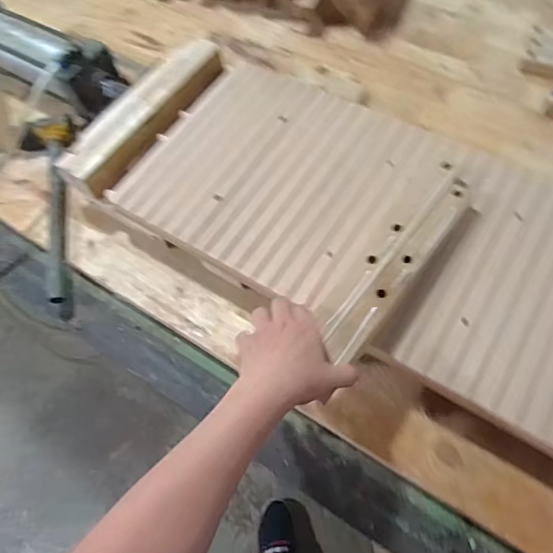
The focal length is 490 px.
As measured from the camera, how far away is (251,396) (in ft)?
1.297

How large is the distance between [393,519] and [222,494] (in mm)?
270

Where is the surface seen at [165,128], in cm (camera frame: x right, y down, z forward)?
(-16.5, -22.2, 73.5)

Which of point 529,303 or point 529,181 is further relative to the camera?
point 529,181

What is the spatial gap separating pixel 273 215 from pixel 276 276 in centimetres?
9.3

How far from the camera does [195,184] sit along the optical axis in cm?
68.1

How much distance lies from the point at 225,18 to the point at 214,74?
9.60 inches

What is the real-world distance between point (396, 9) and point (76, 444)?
1.346 metres

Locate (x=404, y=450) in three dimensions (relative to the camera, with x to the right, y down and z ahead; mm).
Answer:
(144, 194, 558)

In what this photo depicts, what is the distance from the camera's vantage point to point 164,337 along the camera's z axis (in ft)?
2.246

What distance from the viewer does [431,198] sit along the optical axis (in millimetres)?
589

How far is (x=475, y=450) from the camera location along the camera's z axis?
54.9cm

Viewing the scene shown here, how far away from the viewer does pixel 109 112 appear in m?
0.739

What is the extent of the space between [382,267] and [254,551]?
982 millimetres

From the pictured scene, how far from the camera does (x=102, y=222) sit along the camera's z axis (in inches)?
29.68

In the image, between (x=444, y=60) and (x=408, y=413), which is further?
(x=444, y=60)

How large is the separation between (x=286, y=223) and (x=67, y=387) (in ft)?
3.691

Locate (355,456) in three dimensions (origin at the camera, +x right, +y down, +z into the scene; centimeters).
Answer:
(9.2, 20.9, 58.0)

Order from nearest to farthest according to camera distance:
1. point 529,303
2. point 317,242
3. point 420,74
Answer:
point 529,303 → point 317,242 → point 420,74

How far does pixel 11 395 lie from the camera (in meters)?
1.482

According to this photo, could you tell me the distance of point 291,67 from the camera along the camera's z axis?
0.866 metres

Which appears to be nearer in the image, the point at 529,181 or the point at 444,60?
the point at 529,181

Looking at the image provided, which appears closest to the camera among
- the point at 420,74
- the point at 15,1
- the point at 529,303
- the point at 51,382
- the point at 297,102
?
the point at 529,303
